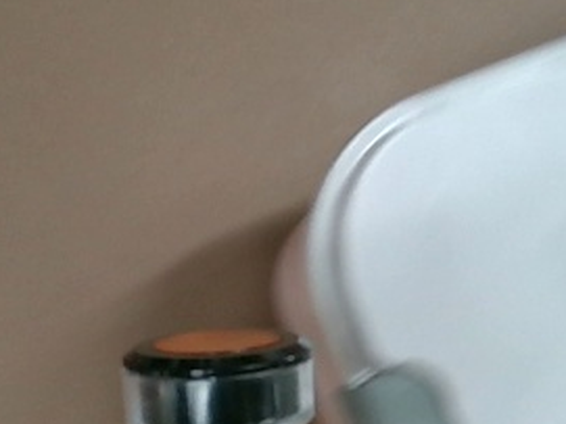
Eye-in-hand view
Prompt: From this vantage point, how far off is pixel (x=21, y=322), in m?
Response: 0.393

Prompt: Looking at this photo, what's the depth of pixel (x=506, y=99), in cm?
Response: 31.0

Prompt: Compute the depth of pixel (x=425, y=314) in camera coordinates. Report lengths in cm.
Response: 28.8

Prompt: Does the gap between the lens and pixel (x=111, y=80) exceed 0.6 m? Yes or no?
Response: No

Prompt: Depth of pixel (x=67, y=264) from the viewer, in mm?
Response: 404

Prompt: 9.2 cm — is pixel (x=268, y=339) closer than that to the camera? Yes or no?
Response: No

